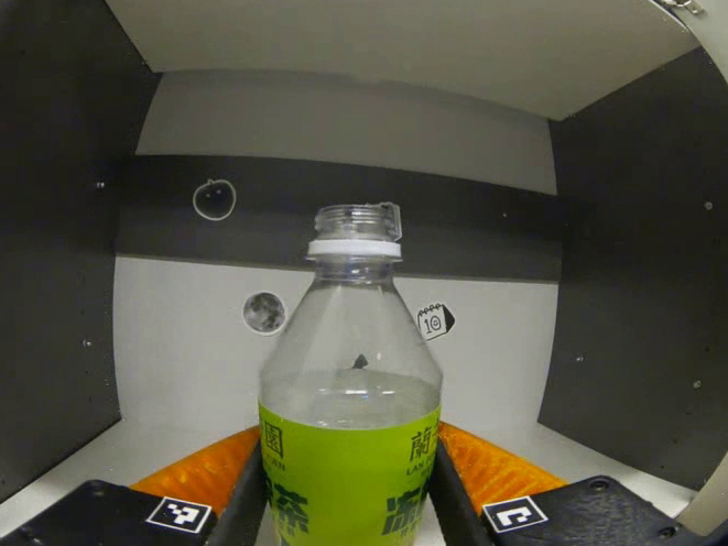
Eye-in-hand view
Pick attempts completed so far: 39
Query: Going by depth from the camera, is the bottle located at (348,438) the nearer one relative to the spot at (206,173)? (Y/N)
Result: Y.
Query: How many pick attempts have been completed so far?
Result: 39 pick attempts
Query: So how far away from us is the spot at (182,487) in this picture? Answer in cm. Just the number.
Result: 8.2
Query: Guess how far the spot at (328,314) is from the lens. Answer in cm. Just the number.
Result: 10.7
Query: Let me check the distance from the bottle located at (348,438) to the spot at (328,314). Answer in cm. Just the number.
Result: 4.3
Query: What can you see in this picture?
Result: A clear plastic bottle with a green label, orange and black gripper jaws with square markers, and small round and calendar-like pictures on a grey and black wall.
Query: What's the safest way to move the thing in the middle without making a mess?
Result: Keep it upright, since it's uncapped.
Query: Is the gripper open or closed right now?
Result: It is partly open, with its jaws on either side of the bottle.
